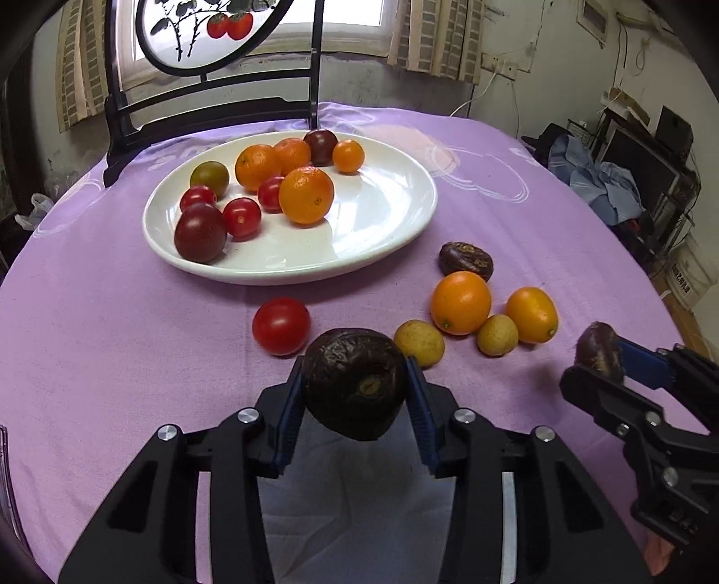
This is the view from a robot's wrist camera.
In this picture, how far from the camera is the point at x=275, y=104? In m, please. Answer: 0.337 metres
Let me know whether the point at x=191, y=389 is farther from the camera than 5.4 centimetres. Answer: yes
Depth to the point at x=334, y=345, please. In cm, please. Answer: 9.9 centimetres
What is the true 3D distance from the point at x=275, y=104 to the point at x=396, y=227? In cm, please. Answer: 31.1 centimetres
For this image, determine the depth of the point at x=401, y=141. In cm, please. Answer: 35.2 centimetres
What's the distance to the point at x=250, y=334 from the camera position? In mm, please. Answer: 152 millimetres
